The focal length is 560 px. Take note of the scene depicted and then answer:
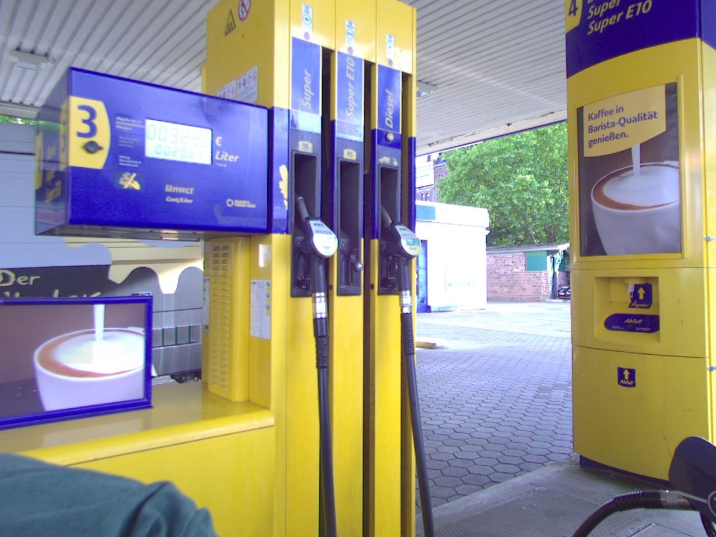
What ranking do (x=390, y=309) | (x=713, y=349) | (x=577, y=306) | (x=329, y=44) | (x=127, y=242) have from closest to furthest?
(x=329, y=44)
(x=577, y=306)
(x=127, y=242)
(x=390, y=309)
(x=713, y=349)

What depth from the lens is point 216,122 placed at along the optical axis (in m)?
1.40

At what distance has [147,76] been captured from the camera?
124 centimetres

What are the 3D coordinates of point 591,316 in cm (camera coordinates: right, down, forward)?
(155, 30, 364)

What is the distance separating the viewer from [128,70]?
1.23 meters

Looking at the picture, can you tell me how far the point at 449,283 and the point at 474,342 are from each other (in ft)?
39.1

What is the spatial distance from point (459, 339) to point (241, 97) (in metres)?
12.0

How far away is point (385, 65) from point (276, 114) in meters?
0.39

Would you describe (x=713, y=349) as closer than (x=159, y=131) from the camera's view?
No

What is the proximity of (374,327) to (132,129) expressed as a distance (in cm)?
955

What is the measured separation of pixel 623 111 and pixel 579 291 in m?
1.15

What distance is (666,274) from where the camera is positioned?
326 cm

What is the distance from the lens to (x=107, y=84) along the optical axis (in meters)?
1.36

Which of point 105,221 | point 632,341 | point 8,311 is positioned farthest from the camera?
point 632,341

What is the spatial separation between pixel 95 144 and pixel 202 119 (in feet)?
0.93

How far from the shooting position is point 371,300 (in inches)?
417

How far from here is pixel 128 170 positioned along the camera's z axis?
1206 mm

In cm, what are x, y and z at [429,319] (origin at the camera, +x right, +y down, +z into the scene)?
(251, 172, 1946)

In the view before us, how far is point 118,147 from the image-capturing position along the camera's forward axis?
1.40m

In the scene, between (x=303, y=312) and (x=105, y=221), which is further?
(x=303, y=312)

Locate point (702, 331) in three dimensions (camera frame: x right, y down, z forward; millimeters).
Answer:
(9985, 1769, 15828)

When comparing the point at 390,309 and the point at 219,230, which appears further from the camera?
the point at 390,309

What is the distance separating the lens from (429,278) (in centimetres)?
2350
